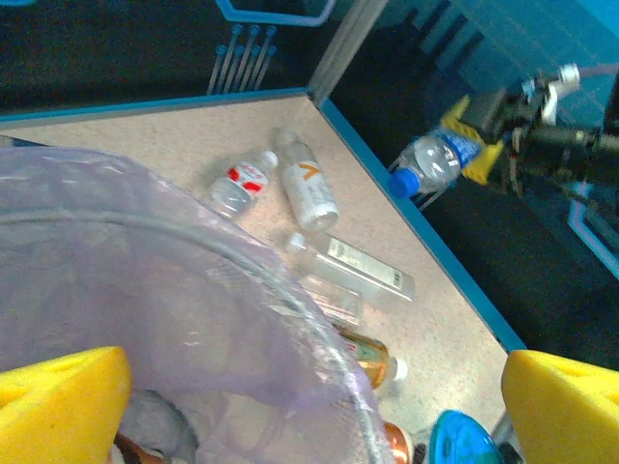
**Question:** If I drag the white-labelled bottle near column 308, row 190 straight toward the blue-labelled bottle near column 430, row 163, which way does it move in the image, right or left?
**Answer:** Right

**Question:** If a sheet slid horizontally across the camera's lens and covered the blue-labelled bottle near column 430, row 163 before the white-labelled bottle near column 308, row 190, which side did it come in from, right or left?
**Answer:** Right

